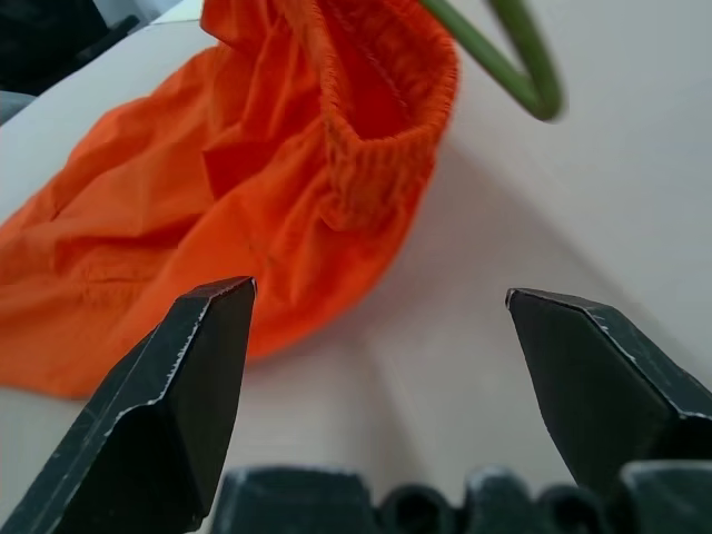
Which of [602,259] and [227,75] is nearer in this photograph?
[602,259]

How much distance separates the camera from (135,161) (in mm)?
266

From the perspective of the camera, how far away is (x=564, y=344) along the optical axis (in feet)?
0.259

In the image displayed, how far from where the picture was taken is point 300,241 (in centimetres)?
15.8

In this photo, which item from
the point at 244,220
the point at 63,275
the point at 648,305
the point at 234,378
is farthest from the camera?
the point at 63,275

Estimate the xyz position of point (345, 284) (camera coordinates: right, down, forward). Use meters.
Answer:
(-0.002, 0.006, 0.157)

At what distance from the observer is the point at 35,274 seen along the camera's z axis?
25.8 centimetres

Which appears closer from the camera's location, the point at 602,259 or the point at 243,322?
the point at 243,322

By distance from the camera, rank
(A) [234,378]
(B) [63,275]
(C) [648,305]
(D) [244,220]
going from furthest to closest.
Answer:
(B) [63,275] > (D) [244,220] > (C) [648,305] > (A) [234,378]

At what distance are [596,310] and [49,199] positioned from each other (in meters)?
0.351

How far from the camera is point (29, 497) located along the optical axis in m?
0.050

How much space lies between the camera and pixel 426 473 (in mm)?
116

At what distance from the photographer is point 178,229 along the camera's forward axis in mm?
233

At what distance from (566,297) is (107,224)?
24.3cm

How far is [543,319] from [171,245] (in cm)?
20.0

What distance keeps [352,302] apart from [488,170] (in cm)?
8.4

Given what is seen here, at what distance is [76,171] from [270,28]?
0.175 m

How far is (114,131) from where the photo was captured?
312 mm

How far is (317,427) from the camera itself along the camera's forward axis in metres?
0.138

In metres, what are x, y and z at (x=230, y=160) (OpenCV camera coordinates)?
(-0.064, -0.057, 0.236)

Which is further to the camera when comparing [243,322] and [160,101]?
[160,101]

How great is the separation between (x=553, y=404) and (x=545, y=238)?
0.282 ft

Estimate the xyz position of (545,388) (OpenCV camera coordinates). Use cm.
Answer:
(3.9, 2.4, 8.7)
